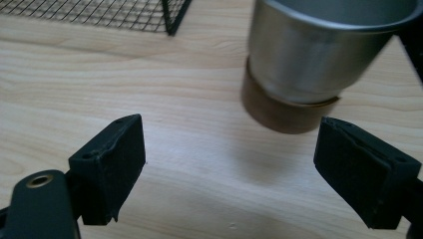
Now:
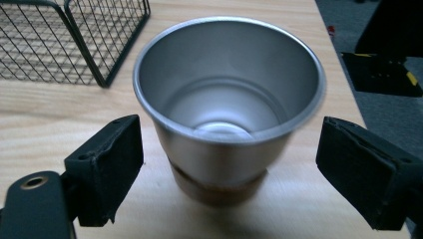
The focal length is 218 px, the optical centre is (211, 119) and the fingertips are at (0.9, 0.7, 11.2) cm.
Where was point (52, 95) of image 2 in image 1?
[123, 38]
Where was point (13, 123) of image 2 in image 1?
[93, 59]
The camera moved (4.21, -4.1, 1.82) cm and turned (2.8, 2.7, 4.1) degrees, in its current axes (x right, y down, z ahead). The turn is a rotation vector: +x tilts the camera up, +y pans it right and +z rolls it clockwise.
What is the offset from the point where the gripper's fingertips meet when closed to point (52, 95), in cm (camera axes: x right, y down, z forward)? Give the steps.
Match in image 1: (123, 38)
Lens distortion: small
Without the rotation = (123, 38) rotated by (-2.8, -2.7, -4.1) degrees = (107, 55)
Disparity in x = 107 - 52 = 55 px
Pixels from centre = 107 - 211 = -104 px
Depth = (focal length * move right - pixels from centre * move ahead) / disparity = (218 * 4.21 - (-104) * 1.82) / 55 = (917.78 - (-189.28)) / 55 = 1107.06 / 55 = 20.1 cm
Right of the camera ~ -14.8 cm
Down from the camera ~ -2.3 cm
From the fingertips = (right, down, depth) - fingertips = (-14.8, -2.3, 20.1) - (0.9, 0.7, 11.2) = (-15.7, -3.0, 8.9) cm
Is that point where the fingertips would close? no
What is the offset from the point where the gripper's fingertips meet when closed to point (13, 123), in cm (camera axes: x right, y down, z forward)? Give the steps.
Match in image 1: (93, 59)
Lens distortion: small
Without the rotation = (93, 59) rotated by (-2.8, -2.7, -4.1) degrees = (77, 78)
Disparity in x = 77 - 13 = 64 px
Pixels from centre = 77 - 211 = -134 px
Depth = (focal length * move right - pixels from centre * move ahead) / disparity = (218 * 4.21 - (-134) * 1.82) / 64 = (917.78 - (-243.88)) / 64 = 1161.66 / 64 = 18.2 cm
Right of the camera ~ -16.7 cm
Down from the camera ~ 0.4 cm
From the fingertips = (right, down, depth) - fingertips = (-16.7, 0.4, 18.2) - (0.9, 0.7, 11.2) = (-17.6, -0.3, 7.0) cm
Is that point where the fingertips would close? no
